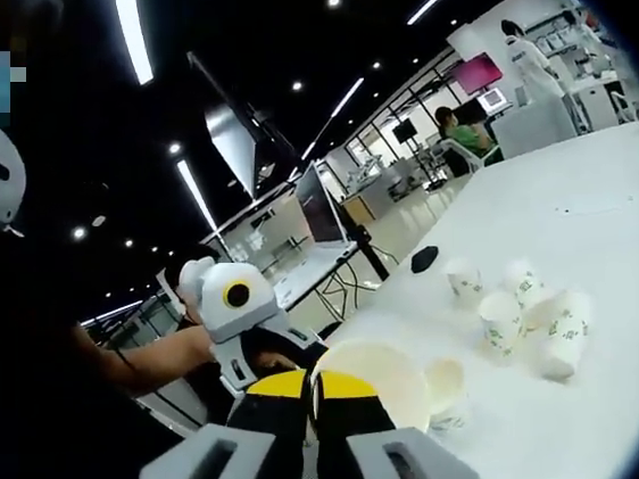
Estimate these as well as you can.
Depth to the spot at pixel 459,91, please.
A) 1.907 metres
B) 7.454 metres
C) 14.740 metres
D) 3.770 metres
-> D) 3.770 metres
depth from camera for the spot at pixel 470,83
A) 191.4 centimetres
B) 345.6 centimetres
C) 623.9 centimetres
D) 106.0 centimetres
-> A) 191.4 centimetres
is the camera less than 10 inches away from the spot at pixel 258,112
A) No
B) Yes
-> A) No
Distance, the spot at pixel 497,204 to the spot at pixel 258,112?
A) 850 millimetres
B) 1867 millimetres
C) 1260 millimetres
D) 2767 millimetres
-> A) 850 millimetres
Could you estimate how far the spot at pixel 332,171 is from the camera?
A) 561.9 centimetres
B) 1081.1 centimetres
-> A) 561.9 centimetres
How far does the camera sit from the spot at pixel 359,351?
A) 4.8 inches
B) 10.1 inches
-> A) 4.8 inches
